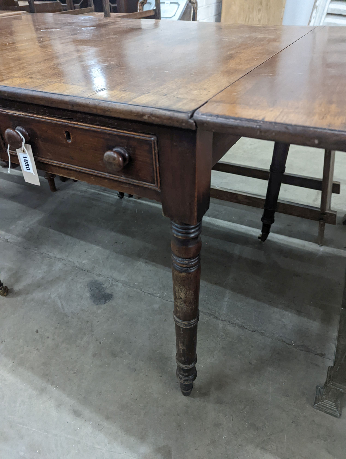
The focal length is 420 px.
Q1. Report the depth value at the carved wooden leg located at (x=186, y=298). Reply in plain English.
A1. From where the picture was taken, the carved wooden leg located at (x=186, y=298) is about 0.96 m away.

Q2. Does the camera see the paper auction tag located at (x=28, y=165) at a greater distance than the spot at (x=141, y=360)?
A2. no

Q3. If I'm looking through this camera, how far away is the spot at (x=156, y=351)? Reply in plain English.
A3. The spot at (x=156, y=351) appears at a camera distance of 1.27 m.

Q4. what depth is the spot at (x=230, y=378) at
Reply in plain English.
A4. The spot at (x=230, y=378) has a depth from the camera of 1.19 m.

Q5. how far away is the spot at (x=96, y=363) from the camera in this shot
Reply in plain English.
A5. The spot at (x=96, y=363) lies at roughly 1.24 m from the camera.

Q6. Estimate how far the paper auction tag located at (x=28, y=165) lies from the carved wooden leg located at (x=186, y=298) in the physical scene. Reply in plain English.
A6. The carved wooden leg located at (x=186, y=298) and the paper auction tag located at (x=28, y=165) sit about 0.48 m from each other.

